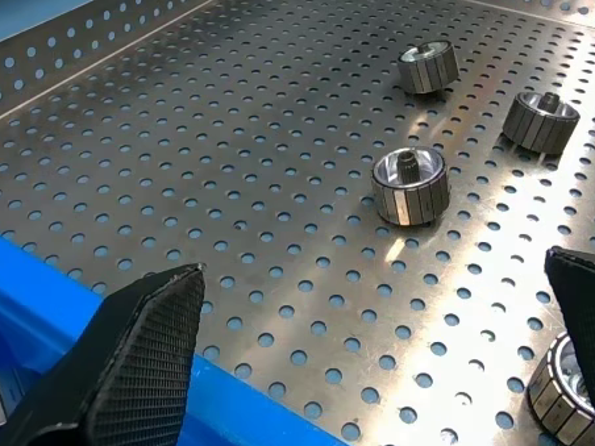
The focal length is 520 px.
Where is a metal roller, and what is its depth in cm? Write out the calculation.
Location: (411, 176)
Endpoints: (405, 147), (416, 224)
Apparent size = √((416 − 405)² + (224 − 147)²) = 78 px
Physical size ≈ 3.8 cm
Depth = focal length × physical size / apparent size = 520 × 3.8 / 78 = 25.3 cm
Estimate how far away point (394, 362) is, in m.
0.196
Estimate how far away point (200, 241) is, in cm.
23.7
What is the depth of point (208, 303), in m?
0.214
